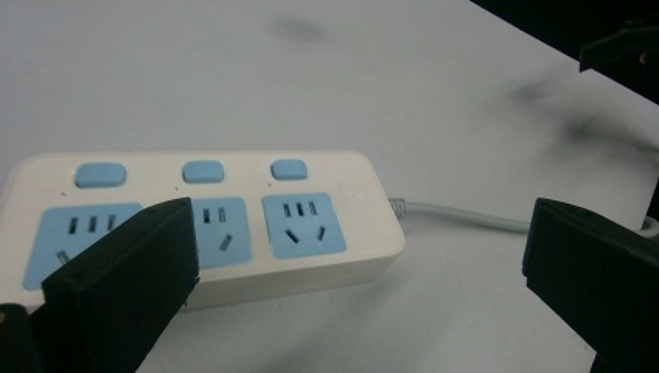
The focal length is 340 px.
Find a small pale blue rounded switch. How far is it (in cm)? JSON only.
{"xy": [101, 174], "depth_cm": 14.7}
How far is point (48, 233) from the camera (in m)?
0.127
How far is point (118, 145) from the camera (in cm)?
19.8
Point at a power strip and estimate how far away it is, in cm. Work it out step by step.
Position in the image: (299, 230)
Edge pixels: (201, 152), (202, 306)
Span in pixels = √((202 - 201)² + (306 - 152)²) = 154 px
Actual span ≈ 7.5 cm
Distance from the camera = focal length · actual span / span in pixels = 340 · 7.5 / 154 = 16.6 cm
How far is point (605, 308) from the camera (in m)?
0.067
